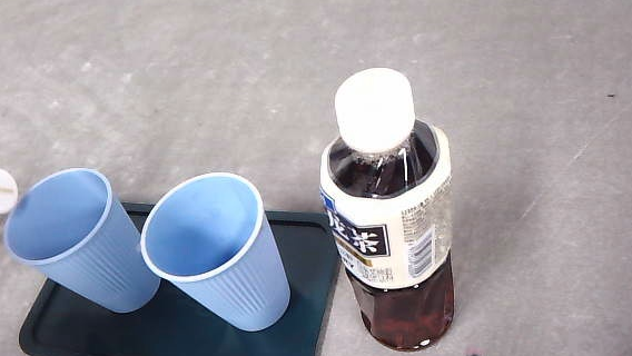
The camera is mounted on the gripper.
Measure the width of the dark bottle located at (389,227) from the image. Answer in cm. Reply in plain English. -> To fit around the dark bottle located at (389,227), the fingers should spread 5.8 centimeters.
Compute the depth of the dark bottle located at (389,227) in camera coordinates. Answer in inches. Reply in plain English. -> From where the picture was taken, the dark bottle located at (389,227) is about 8.8 inches away.
